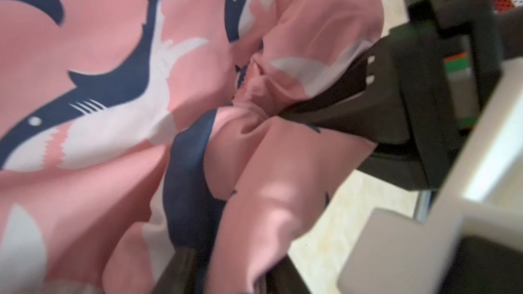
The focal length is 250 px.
Determine how far the end effector tips are from the fabric at 89,56.
Answer:
around 11.5cm
